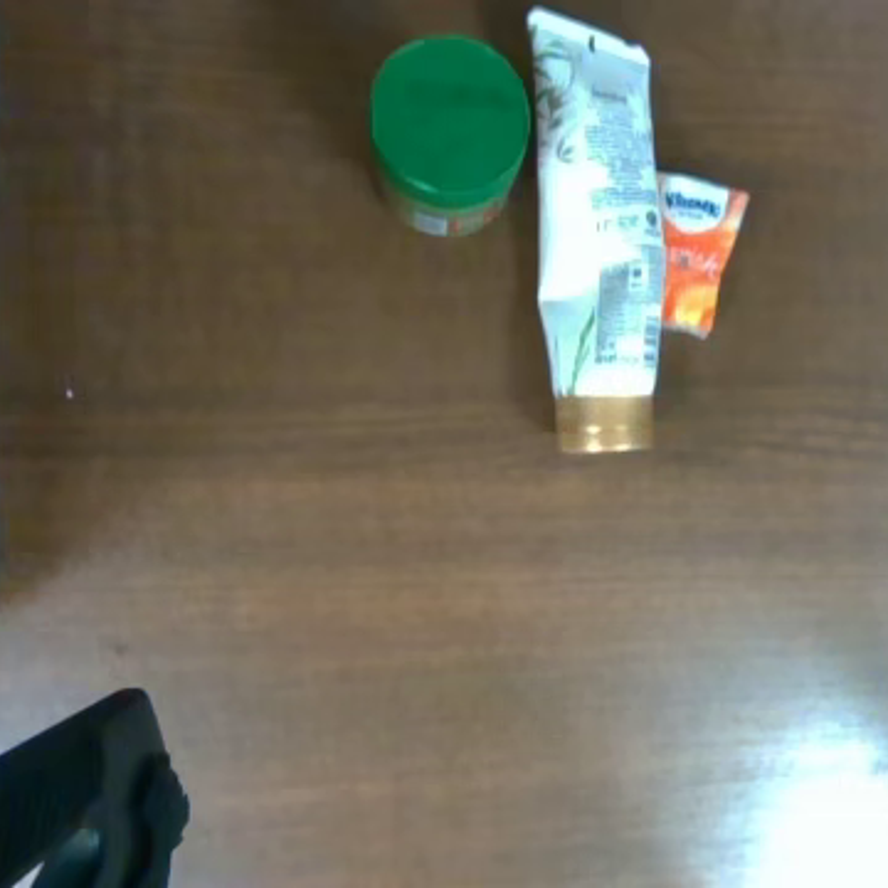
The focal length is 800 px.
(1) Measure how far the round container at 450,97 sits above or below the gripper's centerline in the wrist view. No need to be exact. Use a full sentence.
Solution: In the eye-in-hand camera, the up/down gap between the gripper's aim and the round container is 0.06 m up.
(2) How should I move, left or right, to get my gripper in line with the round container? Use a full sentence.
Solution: The round container is positioned to the gripper's left.
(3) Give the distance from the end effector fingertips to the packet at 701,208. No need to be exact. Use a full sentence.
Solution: The packet at 701,208 lies roughly 0.35 m from the fingertips.
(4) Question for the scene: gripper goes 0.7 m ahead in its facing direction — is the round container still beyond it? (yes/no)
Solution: no
